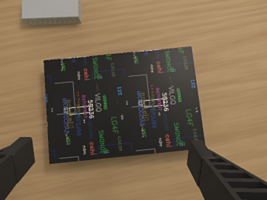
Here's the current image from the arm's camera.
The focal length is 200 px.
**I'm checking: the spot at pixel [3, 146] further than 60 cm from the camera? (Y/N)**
N

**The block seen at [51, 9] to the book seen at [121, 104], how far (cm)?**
14.9 cm

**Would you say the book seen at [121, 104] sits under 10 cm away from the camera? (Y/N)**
N

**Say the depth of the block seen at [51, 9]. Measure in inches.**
10.1 in

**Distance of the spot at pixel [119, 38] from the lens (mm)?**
271 mm

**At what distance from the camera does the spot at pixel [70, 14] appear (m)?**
0.256 m

